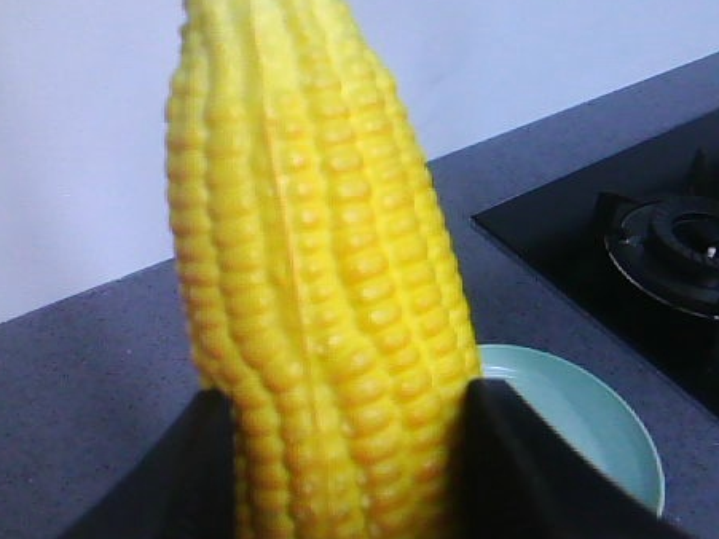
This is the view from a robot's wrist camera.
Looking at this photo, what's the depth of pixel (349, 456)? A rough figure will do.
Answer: 11 centimeters
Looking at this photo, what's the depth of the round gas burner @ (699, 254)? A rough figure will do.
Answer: 69 centimeters
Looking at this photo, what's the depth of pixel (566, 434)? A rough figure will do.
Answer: 58 centimeters
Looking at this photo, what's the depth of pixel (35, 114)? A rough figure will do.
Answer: 55 centimeters
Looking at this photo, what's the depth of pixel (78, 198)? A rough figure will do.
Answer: 60 centimeters
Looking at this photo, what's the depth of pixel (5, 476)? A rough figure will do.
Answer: 53 centimeters
